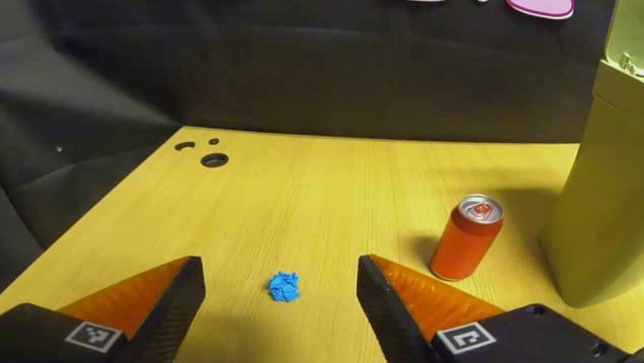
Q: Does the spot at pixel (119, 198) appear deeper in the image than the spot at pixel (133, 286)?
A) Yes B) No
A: A
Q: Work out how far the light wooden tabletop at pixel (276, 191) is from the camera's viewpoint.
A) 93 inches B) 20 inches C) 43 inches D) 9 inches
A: B
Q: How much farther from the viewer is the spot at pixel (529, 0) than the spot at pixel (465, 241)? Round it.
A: 2 inches
